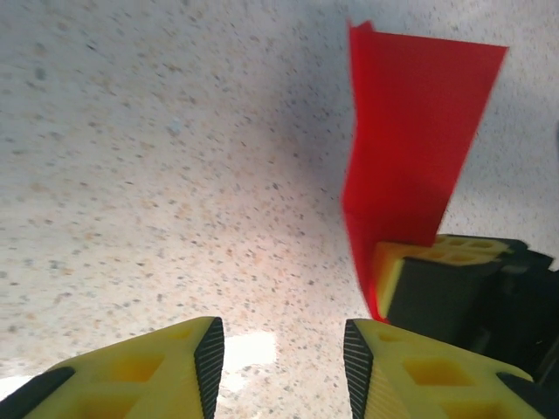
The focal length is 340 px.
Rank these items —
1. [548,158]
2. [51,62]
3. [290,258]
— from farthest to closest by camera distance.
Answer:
[548,158] → [290,258] → [51,62]

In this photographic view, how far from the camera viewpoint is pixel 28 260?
0.158m

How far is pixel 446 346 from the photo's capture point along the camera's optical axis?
71mm

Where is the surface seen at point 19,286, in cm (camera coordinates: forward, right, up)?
(15.6, -12.1, -3.6)

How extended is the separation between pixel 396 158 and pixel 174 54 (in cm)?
13.2

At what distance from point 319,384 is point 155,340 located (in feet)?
0.698

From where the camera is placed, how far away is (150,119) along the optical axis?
18.2 centimetres

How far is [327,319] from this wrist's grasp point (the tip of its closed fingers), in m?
0.171

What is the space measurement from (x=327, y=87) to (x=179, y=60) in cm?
10.5

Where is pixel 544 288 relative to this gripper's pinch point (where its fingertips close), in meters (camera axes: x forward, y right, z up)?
(0.029, 0.095, 0.005)

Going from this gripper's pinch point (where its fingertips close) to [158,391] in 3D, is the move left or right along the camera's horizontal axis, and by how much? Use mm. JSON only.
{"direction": "left", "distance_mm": 21}

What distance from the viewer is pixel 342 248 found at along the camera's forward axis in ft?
0.842

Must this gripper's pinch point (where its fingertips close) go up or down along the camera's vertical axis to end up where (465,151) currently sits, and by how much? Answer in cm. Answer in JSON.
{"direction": "up", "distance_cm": 6.1}

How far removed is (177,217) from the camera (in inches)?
7.57

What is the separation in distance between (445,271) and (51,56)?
20.3cm

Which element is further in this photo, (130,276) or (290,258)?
(290,258)

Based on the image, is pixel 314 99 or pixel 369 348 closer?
pixel 369 348

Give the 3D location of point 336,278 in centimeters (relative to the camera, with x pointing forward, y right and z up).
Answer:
(25.5, 4.3, -5.2)

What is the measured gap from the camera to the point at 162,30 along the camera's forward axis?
0.183m

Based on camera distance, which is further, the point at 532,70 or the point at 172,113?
the point at 532,70

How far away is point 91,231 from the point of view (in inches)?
6.71

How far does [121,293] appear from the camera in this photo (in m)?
0.179

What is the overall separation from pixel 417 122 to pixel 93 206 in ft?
0.536

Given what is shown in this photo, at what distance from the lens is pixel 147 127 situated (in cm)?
18.1

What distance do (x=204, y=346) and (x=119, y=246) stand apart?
124 mm

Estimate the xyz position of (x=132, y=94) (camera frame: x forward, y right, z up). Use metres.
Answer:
(0.177, -0.077, 0.060)

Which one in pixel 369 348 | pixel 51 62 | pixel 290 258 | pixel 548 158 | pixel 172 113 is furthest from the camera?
pixel 548 158
